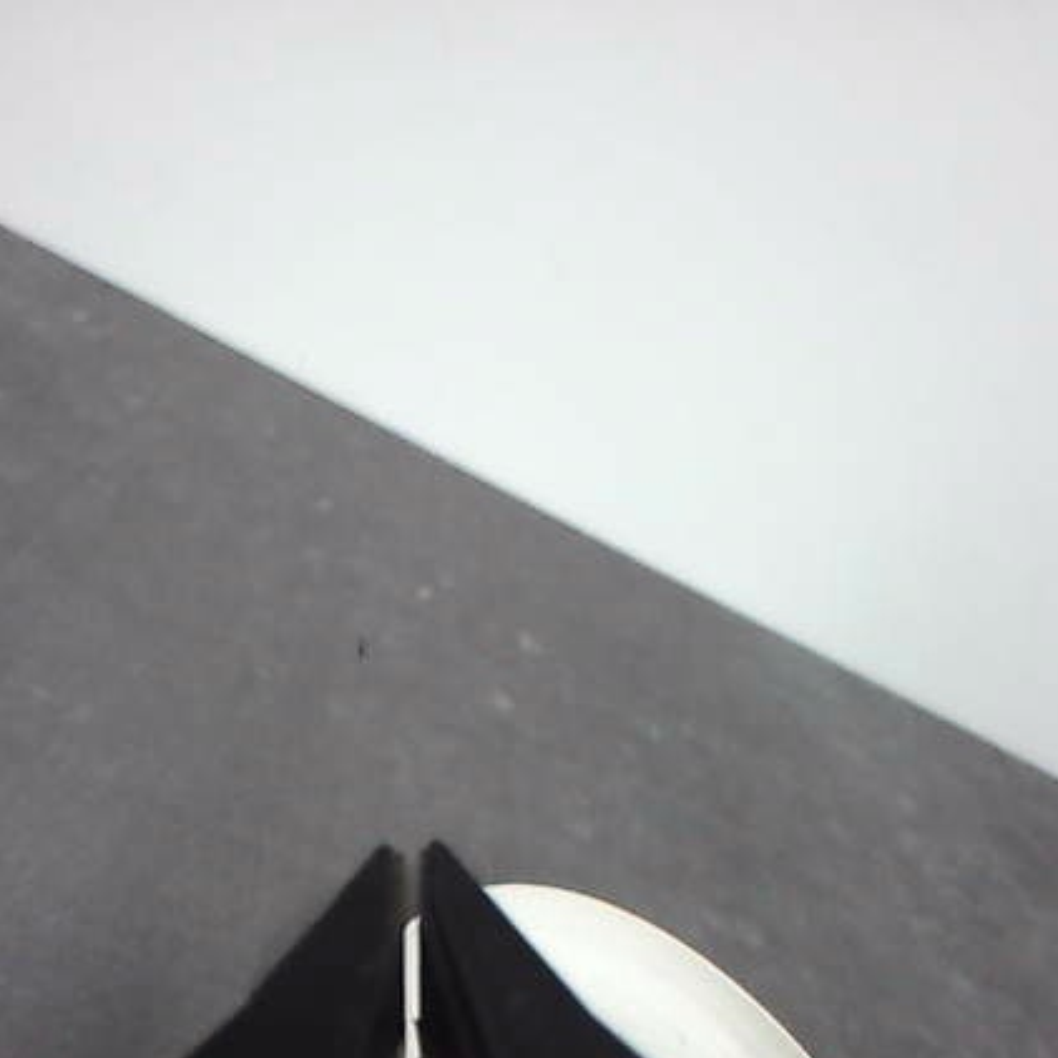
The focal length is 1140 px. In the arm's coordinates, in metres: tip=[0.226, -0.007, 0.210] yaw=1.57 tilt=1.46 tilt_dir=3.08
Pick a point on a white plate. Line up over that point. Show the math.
White plate: pixel (687, 1019)
Where the gripper would land: below the image
Gap right in the image ≈ 0.197 m
Gap up in the image ≈ 0.200 m
Image right, in the arm's axes = (cos(yaw), sin(yaw)) = (cos(1.57), sin(1.57)) = (0.001, 1.000)
Image up, in the arm's axes = (-sin(yaw), cos(yaw)) = (-1.000, 0.001)
Move = gap right × image right + gap up × image up = 0.197 × (0.001, 1.000) + 0.200 × (-1.000, 0.001) = (-0.200, 0.197) m
Goal = tip + move = (0.226, -0.007) + (-0.200, 0.197) = (0.026, 0.190) m
Distance to move = √((-0.200)² + 0.197²) = 0.281 m
Lined up to begin with (within 0.02 m)? 0.281 ≥ 0.02, so no
